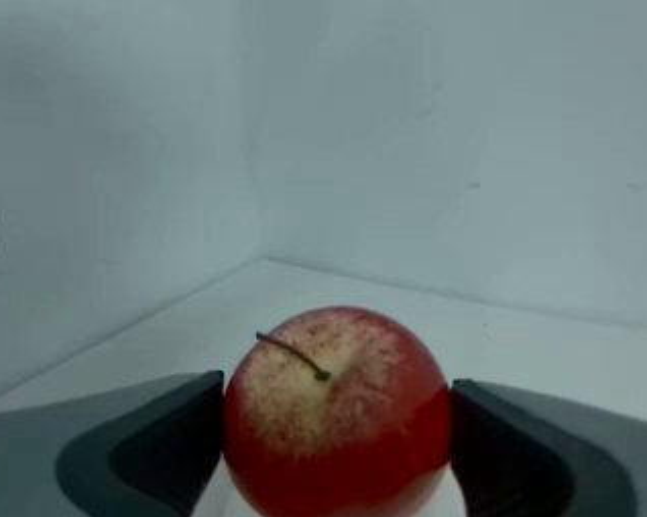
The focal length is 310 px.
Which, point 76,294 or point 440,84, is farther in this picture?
point 76,294

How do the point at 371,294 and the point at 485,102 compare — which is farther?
the point at 371,294

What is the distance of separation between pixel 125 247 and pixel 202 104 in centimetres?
27.1

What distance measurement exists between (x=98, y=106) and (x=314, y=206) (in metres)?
0.363

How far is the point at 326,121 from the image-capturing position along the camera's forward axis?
411 millimetres

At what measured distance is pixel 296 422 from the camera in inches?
2.77

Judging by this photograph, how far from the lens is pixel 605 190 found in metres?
0.238

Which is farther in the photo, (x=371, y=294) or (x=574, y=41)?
(x=371, y=294)

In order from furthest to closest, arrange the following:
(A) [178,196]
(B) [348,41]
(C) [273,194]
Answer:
(C) [273,194] → (A) [178,196] → (B) [348,41]

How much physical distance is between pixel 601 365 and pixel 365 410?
0.327 m

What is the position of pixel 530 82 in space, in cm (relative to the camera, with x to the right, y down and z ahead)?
(21.0, -17.4, 24.3)

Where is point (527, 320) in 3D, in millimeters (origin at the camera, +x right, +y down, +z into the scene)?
(243, 79, 327)

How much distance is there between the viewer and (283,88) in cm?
43.4

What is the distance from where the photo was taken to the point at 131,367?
356mm

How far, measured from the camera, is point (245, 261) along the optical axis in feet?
2.004

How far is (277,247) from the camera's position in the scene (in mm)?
589

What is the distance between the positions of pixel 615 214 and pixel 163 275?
625mm

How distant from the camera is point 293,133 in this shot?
457 mm

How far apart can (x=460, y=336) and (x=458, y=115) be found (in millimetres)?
252

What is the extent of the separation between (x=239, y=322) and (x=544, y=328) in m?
0.389

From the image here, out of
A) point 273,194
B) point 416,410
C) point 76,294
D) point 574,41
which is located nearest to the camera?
point 416,410

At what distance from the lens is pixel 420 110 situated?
32.7cm

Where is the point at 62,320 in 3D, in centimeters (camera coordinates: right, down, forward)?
(-38.1, 10.0, 37.6)
